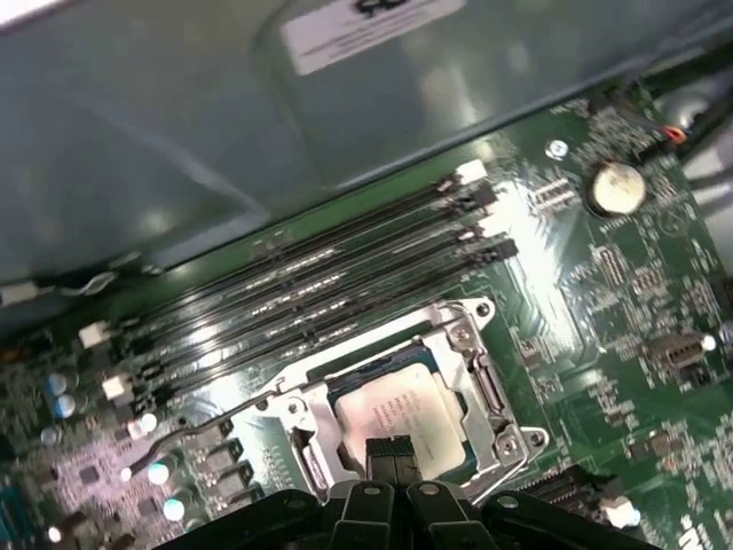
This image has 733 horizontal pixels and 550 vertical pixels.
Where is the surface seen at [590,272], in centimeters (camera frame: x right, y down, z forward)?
(8.9, -0.3, 17.9)

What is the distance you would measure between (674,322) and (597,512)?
0.079 metres

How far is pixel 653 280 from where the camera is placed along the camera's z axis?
7.05 inches

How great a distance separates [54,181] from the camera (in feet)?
0.265

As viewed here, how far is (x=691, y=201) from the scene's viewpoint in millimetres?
179

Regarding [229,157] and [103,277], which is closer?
[229,157]

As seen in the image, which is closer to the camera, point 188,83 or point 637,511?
point 188,83

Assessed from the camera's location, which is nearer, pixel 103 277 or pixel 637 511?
pixel 103 277

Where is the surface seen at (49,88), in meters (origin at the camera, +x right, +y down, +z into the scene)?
(-0.039, -0.024, 0.056)

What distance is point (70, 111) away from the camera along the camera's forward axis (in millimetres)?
62

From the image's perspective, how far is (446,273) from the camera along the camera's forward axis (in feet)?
0.576

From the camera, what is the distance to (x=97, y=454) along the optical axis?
0.178m

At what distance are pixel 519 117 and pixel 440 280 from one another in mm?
71

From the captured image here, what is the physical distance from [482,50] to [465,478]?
14.7 centimetres

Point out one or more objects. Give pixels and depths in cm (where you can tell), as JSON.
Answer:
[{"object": "cover", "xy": [452, 332], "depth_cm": 17.2}, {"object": "thin wire lever", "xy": [220, 419]}, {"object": "chip", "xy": [401, 410], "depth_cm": 17.0}]

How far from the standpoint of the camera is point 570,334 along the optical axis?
0.179 meters

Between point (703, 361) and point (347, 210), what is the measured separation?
0.503ft

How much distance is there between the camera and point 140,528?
0.584ft
